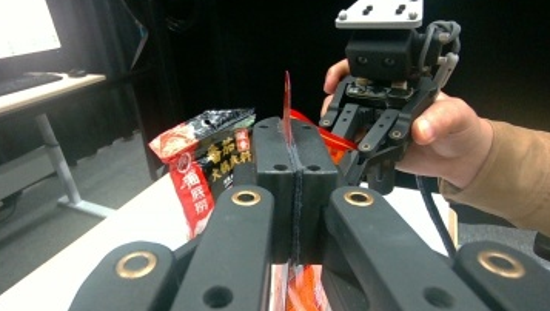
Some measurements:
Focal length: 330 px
The surface at (188,51) — depth? (Unit: cm) Leave out the unit. -> 148
camera to the surface at (125,190) longer than camera to the surface at (107,119)? Yes or no? -> No
Work out whether the surface at (204,57) or the surface at (59,211) is the more distant one. -> surface at (59,211)
Can you tell me whether the surface at (14,174) or the surface at (91,153) is closer to the camera? -> surface at (14,174)
What's the distance between the surface at (59,211) and the surface at (125,190)? (Unit: cm) Leave out the unit. -> 37
